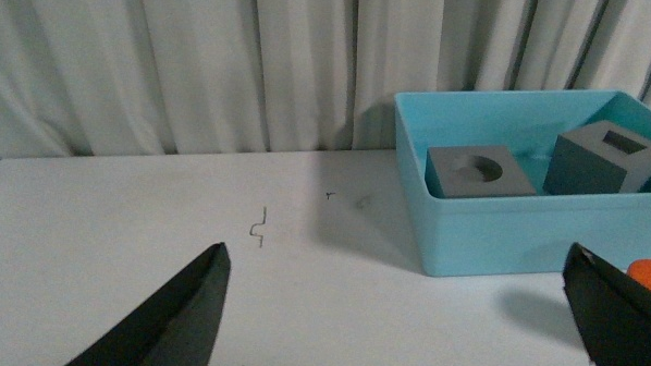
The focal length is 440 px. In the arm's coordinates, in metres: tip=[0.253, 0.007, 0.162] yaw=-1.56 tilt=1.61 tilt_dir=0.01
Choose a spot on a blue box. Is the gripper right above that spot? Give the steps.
Blue box: at (473, 236)
Spot straight below the gripper: below the picture
Offset right in the picture ≈ 0.112 m
Offset up in the picture ≈ 0.240 m
Picture right, in the arm's axes = (cos(yaw), sin(yaw)) = (cos(-1.56), sin(-1.56)) = (0.011, -1.000)
Picture up, in the arm's axes = (-sin(yaw), cos(yaw)) = (1.000, 0.011)
Move = offset right · picture right + offset up · picture up = 0.112 · (0.011, -1.000) + 0.240 · (1.000, 0.011) = (0.241, -0.109) m
Goal = tip + move = (0.253, 0.007) + (0.241, -0.109) = (0.494, -0.102) m
Distance to move = √(0.241² + (-0.109)²) = 0.265 m
Lined up (within 0.02 m)? 0.265 ≥ 0.02, so no
